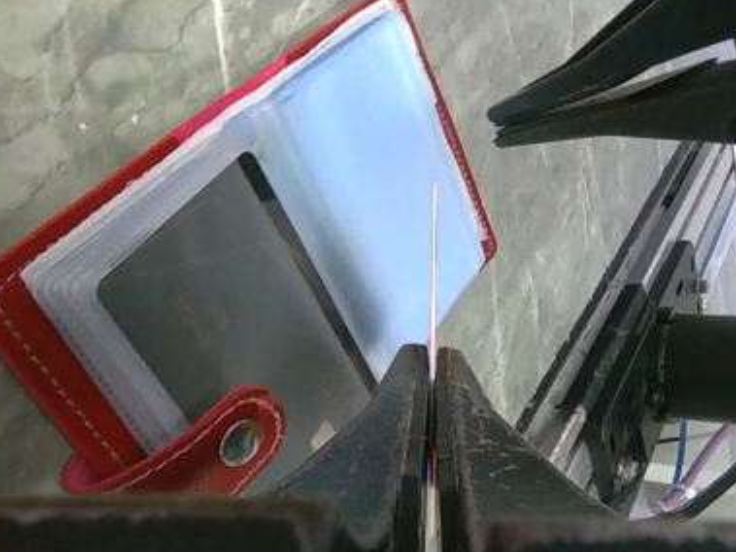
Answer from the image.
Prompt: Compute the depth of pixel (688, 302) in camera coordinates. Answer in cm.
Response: 49.0 cm

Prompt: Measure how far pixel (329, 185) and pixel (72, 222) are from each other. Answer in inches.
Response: 2.8 in

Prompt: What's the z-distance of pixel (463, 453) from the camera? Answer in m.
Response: 0.089 m

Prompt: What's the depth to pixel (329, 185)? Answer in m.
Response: 0.208 m

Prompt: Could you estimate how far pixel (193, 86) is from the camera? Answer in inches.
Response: 7.3 in

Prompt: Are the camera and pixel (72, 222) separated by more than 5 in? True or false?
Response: True

